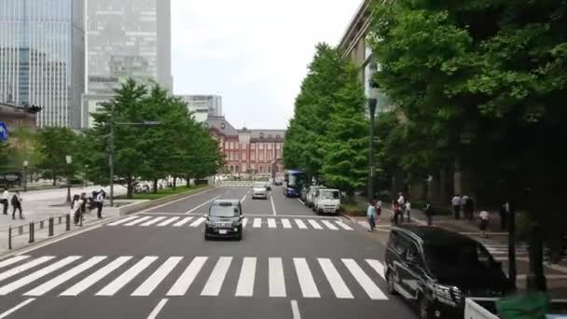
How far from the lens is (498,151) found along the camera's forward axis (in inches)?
337

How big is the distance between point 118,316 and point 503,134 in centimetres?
783

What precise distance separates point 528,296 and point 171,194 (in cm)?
5255

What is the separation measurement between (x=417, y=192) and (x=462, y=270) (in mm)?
41662

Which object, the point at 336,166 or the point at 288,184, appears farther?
the point at 288,184

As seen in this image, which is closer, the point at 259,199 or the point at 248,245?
the point at 248,245

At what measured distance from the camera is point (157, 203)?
4562 centimetres

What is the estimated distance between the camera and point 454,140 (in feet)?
30.6

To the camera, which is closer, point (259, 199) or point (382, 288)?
point (382, 288)

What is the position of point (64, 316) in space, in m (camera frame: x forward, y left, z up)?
(10.90, 4.31, -3.09)

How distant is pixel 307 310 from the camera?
461 inches

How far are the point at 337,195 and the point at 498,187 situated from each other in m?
29.2

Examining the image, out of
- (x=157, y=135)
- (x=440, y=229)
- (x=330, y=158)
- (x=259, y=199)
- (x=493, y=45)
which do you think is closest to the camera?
(x=493, y=45)

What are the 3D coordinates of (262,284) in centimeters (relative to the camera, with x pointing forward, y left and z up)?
(1430, 54, -324)

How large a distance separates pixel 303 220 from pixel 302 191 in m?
23.4

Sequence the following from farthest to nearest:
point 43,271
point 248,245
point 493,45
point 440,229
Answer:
point 248,245 → point 43,271 → point 440,229 → point 493,45

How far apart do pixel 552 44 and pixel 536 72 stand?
1.23 ft

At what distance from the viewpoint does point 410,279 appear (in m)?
11.6

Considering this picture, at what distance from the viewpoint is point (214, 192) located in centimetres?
7194

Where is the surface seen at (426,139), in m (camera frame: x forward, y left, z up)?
(12.65, -3.27, 0.46)

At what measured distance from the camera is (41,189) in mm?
71438

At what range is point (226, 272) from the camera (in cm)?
1598

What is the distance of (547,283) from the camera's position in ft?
49.2
